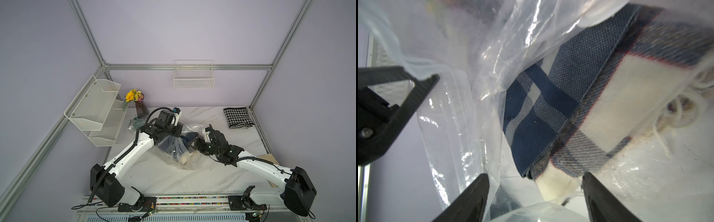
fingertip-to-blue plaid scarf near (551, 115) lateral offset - Right: 2.0 cm
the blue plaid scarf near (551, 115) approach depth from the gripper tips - 7.6 cm
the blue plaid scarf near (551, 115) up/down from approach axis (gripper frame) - Up: 1.1 cm
